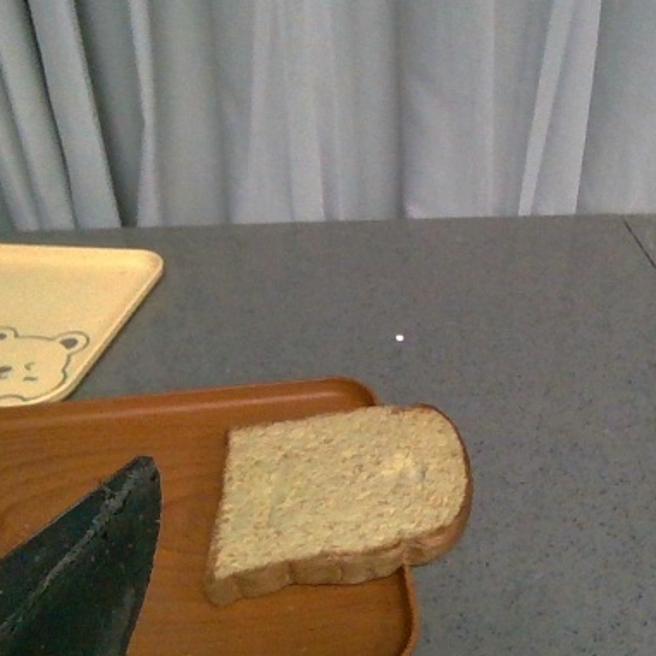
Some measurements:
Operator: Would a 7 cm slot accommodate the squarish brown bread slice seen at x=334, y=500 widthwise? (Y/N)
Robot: N
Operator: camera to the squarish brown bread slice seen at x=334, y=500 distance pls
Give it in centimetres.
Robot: 37.1 cm
